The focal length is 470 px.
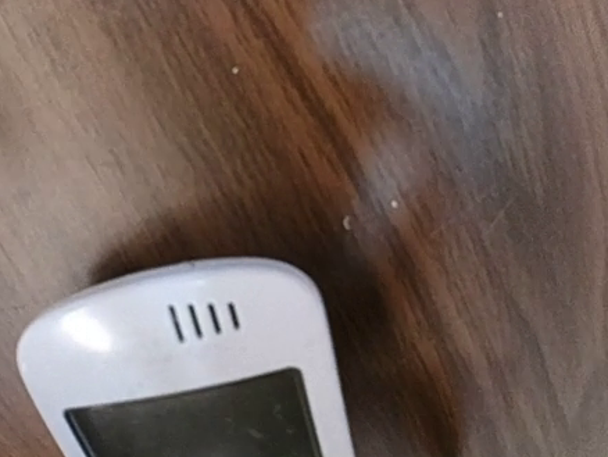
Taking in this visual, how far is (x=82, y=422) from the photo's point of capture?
0.202ft

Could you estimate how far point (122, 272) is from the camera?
75 millimetres

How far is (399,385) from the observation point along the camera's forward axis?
0.09m

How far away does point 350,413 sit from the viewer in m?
0.09

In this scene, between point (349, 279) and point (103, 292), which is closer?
point (103, 292)

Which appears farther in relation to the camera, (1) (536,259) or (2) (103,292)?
(1) (536,259)

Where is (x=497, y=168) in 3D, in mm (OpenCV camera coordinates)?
(33, -11, 77)

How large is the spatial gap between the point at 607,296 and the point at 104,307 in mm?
96

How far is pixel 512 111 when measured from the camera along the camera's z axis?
0.243 feet

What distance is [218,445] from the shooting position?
0.07 m

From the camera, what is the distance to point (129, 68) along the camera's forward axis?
6.7 centimetres

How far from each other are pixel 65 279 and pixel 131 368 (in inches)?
1.02

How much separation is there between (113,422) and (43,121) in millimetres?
49

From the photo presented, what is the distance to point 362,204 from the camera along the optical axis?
0.08m

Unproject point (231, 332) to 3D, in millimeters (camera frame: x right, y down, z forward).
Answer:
(-9, 13, 59)

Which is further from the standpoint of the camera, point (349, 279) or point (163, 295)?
point (349, 279)

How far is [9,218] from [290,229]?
0.162 feet

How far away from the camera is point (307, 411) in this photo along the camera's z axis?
0.213 ft

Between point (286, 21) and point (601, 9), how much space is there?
0.194ft

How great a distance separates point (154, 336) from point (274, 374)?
0.056ft

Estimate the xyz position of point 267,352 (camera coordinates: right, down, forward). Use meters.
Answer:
(-0.005, 0.016, 0.061)
